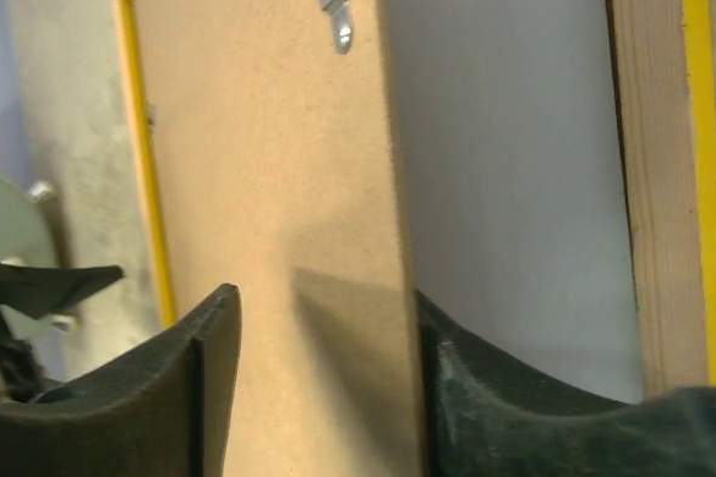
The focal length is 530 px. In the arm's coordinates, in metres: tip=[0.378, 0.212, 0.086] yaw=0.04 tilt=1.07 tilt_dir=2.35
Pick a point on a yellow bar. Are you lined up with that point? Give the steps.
Yellow bar: at (703, 97)
Going straight down, the gripper lands at: (316, 295)
Error right in the image ≈ 0.066 m
Error up in the image ≈ 0.054 m
Image right, in the arm's axes = (cos(yaw), sin(yaw)) = (cos(0.04), sin(0.04)) = (0.999, 0.040)
Image up, in the arm's axes = (-sin(yaw), cos(yaw)) = (-0.040, 0.999)
Move = error right * image right + error up * image up = 0.066 * (0.999, 0.040) + 0.054 * (-0.040, 0.999) = (0.064, 0.057) m
New position = tip + move = (0.378, 0.212) + (0.064, 0.057) = (0.442, 0.269) m
Distance to move = sqrt(0.064^2 + 0.057^2) = 0.086 m
Lined up (within 0.02 m)? 0.086 >= 0.02, so no
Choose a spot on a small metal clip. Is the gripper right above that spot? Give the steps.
Small metal clip: at (335, 5)
Going straight down, the gripper lands at: (316, 295)
Error right in the image ≈ 0.018 m
Error up in the image ≈ 0.072 m
Image right, in the arm's axes = (cos(yaw), sin(yaw)) = (cos(0.04), sin(0.04)) = (0.999, 0.040)
Image up, in the arm's axes = (-sin(yaw), cos(yaw)) = (-0.040, 0.999)
Move = error right * image right + error up * image up = 0.018 * (0.999, 0.040) + 0.072 * (-0.040, 0.999) = (0.015, 0.073) m
New position = tip + move = (0.378, 0.212) + (0.015, 0.073) = (0.393, 0.285) m
Distance to move = sqrt(0.015^2 + 0.073^2) = 0.075 m
Lined up (within 0.02 m)? 0.075 >= 0.02, so no
